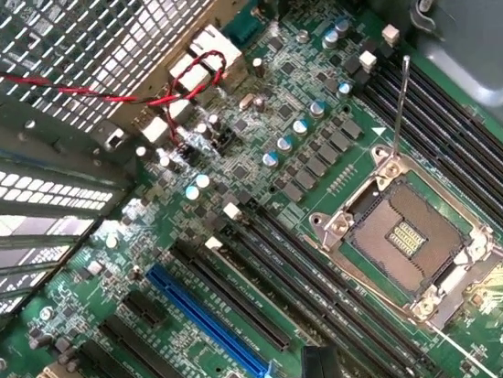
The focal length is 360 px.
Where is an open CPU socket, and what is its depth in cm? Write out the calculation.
Pixel: (401, 232)
Edge pixels: (365, 285), (446, 191)
Span in the image = √((446 - 365)² + (285 - 191)²) = 124 px
Real span ≈ 7.5 cm
Distance = focal length × real span / span in the image = 360 × 7.5 / 124 = 21.8 cm
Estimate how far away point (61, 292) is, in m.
0.22
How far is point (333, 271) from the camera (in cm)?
21.3
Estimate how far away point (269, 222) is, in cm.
21.3
